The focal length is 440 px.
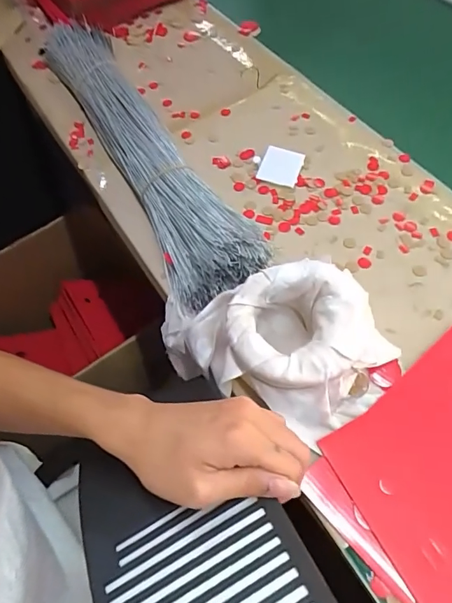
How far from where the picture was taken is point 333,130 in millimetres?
600

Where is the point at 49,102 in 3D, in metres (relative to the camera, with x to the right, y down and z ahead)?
(-0.259, -0.292, 0.649)

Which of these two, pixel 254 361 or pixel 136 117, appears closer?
pixel 254 361

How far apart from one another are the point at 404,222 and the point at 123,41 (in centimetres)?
57.1

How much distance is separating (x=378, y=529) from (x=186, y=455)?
0.179 meters

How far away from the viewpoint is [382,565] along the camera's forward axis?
330 millimetres

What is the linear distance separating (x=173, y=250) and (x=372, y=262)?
0.211 meters

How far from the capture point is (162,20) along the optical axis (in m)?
0.771

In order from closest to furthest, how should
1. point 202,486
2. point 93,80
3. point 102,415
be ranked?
point 202,486 < point 102,415 < point 93,80

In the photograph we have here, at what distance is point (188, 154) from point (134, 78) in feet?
0.686

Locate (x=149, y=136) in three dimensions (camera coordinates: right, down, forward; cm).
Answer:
(-9.2, -19.8, 52.9)

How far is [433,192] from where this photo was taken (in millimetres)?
510

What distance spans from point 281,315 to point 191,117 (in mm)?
347

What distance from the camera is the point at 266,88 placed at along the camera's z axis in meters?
0.640

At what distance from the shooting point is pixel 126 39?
0.757 m

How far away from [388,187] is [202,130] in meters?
0.257

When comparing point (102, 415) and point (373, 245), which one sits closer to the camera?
point (102, 415)

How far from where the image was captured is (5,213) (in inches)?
38.53

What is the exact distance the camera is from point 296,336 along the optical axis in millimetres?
430

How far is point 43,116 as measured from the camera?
638 mm

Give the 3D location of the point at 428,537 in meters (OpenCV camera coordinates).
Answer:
(0.154, 0.180, 0.337)

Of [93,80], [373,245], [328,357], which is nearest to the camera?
[328,357]

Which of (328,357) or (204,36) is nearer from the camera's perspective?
(328,357)
